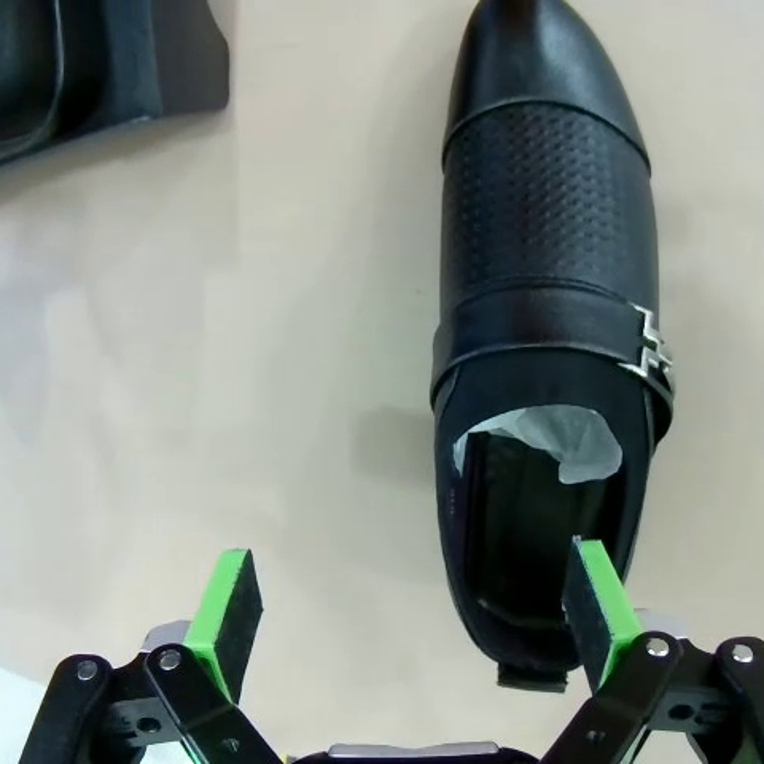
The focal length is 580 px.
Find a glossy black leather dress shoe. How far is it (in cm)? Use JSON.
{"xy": [548, 338], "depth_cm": 16.5}
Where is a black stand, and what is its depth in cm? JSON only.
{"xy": [169, 59], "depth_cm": 20.5}
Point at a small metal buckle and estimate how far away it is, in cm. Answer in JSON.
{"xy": [656, 358], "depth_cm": 16.8}
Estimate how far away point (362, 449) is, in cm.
28.0
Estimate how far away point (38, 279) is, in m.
0.303
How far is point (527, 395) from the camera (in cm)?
16.4
